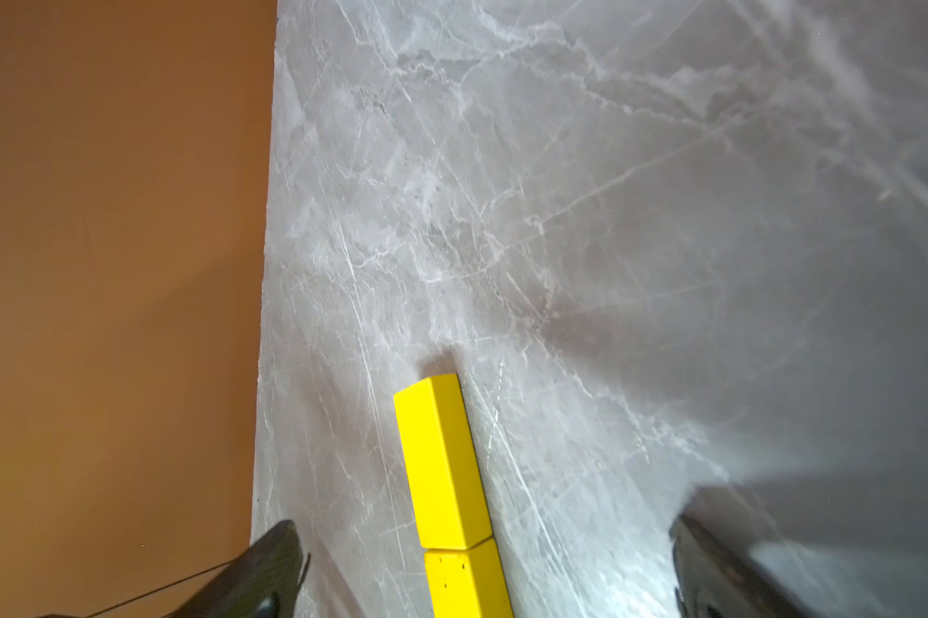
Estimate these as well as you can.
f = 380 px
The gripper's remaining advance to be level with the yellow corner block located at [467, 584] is 2.1 cm.
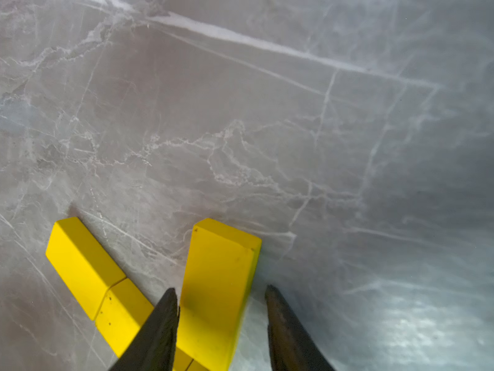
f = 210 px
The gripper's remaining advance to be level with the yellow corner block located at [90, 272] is 3.1 cm.
